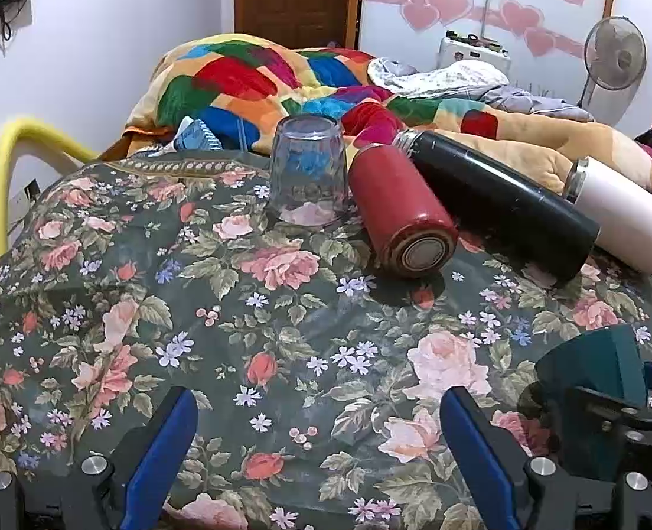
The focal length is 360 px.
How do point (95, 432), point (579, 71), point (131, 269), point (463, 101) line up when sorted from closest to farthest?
point (95, 432)
point (131, 269)
point (463, 101)
point (579, 71)

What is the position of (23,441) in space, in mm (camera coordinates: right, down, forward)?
(-253, 139, 196)

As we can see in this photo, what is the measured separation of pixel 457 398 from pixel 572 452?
11.7cm

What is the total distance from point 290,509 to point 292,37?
286.1cm

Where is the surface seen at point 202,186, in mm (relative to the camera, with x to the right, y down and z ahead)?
(-129, -85, 365)

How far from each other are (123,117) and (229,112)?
4.111 feet

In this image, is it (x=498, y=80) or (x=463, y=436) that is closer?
(x=463, y=436)

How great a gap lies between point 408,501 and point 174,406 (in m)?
0.139

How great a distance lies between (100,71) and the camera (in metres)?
1.195

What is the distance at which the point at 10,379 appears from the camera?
223 millimetres

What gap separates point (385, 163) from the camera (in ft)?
0.921

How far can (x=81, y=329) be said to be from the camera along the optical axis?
275mm

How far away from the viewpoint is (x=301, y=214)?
0.316 metres

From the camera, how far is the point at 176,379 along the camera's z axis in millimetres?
207

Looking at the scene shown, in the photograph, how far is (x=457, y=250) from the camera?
300mm

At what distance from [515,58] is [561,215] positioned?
2084 millimetres

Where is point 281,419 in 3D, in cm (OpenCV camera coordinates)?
(-2.5, 8.7, 19.2)

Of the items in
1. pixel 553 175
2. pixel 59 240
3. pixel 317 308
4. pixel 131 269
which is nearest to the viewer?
pixel 317 308

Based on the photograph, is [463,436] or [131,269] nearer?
[463,436]

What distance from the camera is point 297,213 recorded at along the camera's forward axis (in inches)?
12.45

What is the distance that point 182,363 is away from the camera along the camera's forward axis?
0.216m

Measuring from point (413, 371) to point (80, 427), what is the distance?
22.3cm

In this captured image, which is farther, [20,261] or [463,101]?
[463,101]
